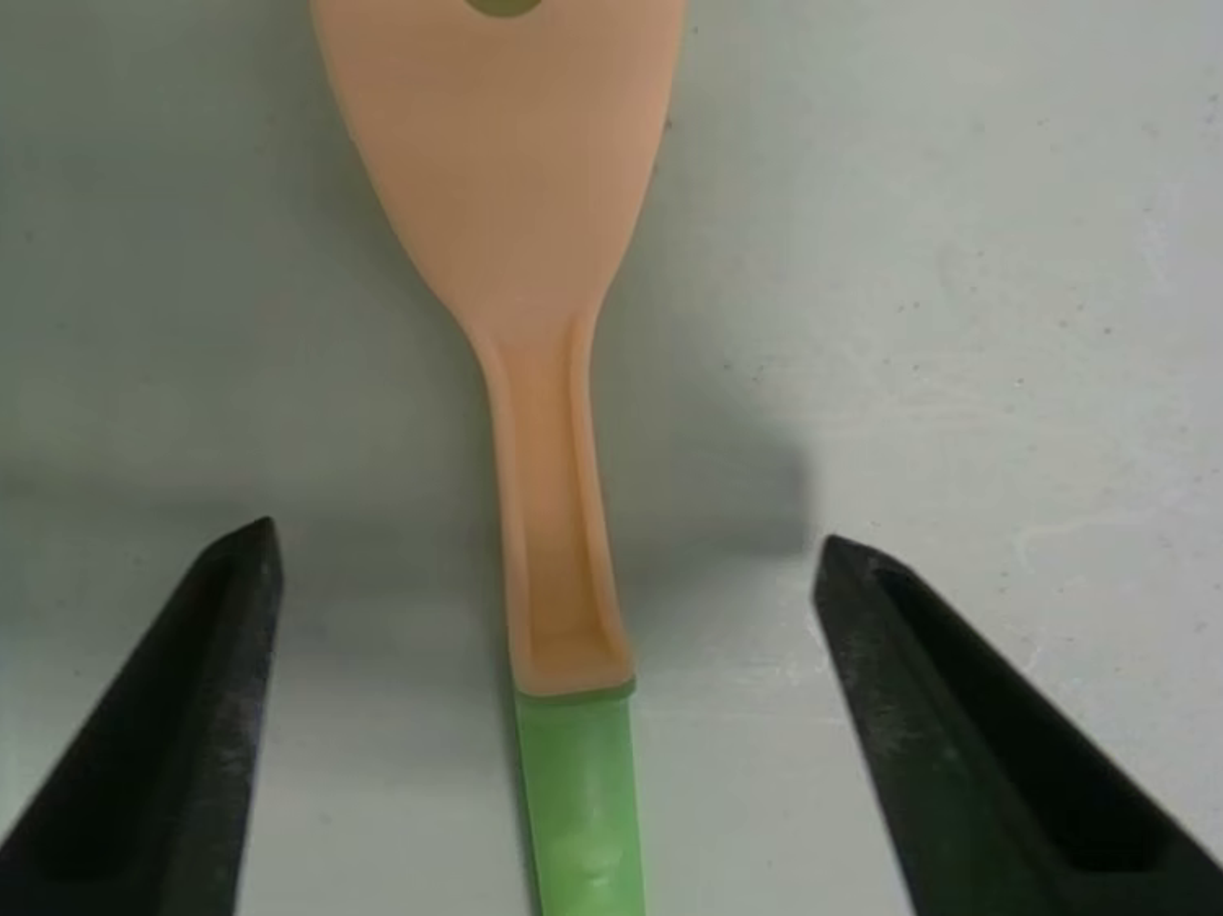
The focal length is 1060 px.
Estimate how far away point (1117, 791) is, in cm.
8.7
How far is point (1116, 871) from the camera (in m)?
0.081
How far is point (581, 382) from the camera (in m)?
0.116
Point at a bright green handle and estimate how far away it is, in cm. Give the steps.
Position in the image: (574, 727)
Edges: (538, 895), (641, 886)
Size in the image = √((641 - 538)² + (895 - 886)²) = 103 px
True size ≈ 1.4 cm
Depth = focal length × true size / size in the image = 1060 × 1.4 / 103 = 14.4 cm
